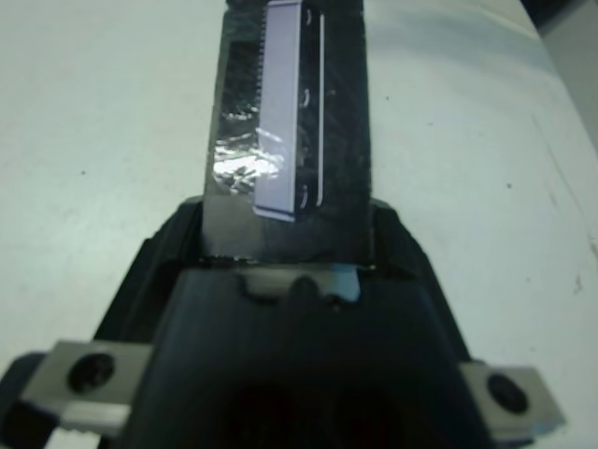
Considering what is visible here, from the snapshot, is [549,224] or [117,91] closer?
[117,91]

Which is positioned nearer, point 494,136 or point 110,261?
point 110,261

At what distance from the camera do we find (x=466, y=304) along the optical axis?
0.389ft

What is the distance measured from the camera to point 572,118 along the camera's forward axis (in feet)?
0.701

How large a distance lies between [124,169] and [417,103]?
16.4 centimetres

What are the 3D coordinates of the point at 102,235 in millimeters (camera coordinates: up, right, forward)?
(-3, -62, 94)

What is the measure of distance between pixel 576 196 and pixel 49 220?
278mm

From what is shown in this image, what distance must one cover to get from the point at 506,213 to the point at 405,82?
9.8 cm

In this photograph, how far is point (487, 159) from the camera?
0.162 metres

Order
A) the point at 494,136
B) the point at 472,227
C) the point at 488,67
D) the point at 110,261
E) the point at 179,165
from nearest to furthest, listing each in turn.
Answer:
the point at 110,261 < the point at 179,165 < the point at 472,227 < the point at 494,136 < the point at 488,67

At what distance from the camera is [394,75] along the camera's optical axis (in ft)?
0.571

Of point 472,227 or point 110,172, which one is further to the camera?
point 472,227

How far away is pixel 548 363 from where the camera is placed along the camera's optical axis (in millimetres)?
116

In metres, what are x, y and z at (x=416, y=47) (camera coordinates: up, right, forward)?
(0.127, 0.095, 0.195)

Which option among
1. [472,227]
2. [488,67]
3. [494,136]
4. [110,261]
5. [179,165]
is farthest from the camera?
[488,67]

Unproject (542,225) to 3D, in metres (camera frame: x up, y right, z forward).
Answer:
(0.000, 0.144, 0.151)

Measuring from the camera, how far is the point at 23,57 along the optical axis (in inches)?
4.52

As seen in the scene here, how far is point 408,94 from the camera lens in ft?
0.556

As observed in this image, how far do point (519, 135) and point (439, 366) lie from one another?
207 mm

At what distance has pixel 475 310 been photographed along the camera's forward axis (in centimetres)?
11.8

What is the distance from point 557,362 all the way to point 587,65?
35.8cm

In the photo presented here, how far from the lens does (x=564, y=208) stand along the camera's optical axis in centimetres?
16.2
